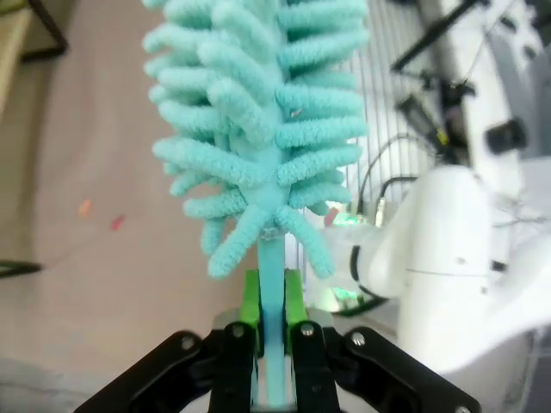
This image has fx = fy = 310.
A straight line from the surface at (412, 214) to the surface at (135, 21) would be 0.578 metres long.
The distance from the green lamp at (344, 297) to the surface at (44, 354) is 0.610 metres.
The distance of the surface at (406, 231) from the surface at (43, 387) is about 0.702 metres.
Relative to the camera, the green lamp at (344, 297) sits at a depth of 0.640 metres.
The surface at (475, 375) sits 1.520 metres from the camera.
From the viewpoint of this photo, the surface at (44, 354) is 0.402 metres away.
